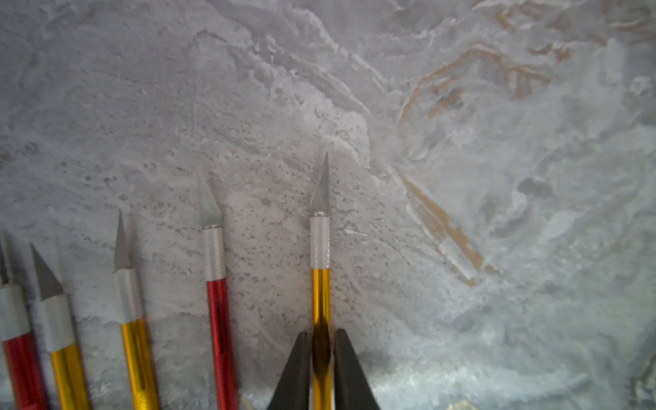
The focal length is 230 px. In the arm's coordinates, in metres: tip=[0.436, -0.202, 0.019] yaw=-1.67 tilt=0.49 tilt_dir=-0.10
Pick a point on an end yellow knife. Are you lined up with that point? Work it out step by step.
End yellow knife: pixel (321, 291)
Spot straight below the gripper: (322, 339)
Gap right in the image: about 0.000 m
Gap up in the image: about 0.019 m
Image right, in the arm's axes = (cos(yaw), sin(yaw)) = (cos(-1.67), sin(-1.67)) = (-0.099, -0.995)
Image up, in the arm's axes = (-sin(yaw), cos(yaw)) = (0.995, -0.099)
Move = gap right * image right + gap up * image up = 0.000 * (-0.099, -0.995) + 0.019 * (0.995, -0.099) = (0.019, -0.002) m
New position = tip + move = (0.436, -0.202) + (0.019, -0.002) = (0.455, -0.204) m
Distance to move = sqrt(0.019^2 + (-0.002)^2) = 0.019 m
Lined up (within 0.02 m)? 0.019 < 0.02, so yes
